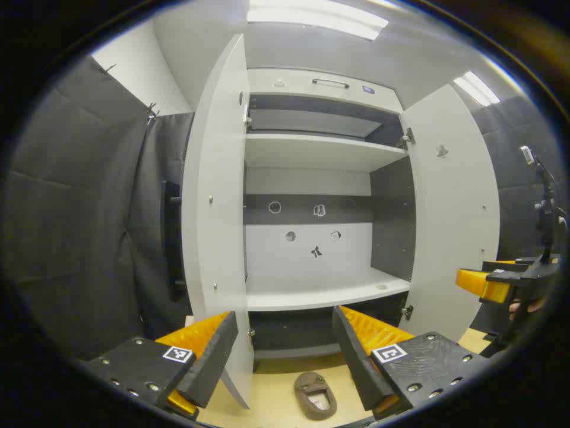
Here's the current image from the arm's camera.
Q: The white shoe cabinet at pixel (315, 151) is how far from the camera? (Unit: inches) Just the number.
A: 22.1
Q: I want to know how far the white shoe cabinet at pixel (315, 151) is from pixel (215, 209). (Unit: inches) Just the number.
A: 17.7
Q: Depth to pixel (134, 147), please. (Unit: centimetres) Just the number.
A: 88.7
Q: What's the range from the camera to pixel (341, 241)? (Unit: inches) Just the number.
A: 27.9
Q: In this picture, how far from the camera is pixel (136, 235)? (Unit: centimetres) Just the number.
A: 83.0
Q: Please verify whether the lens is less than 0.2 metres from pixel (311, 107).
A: nope
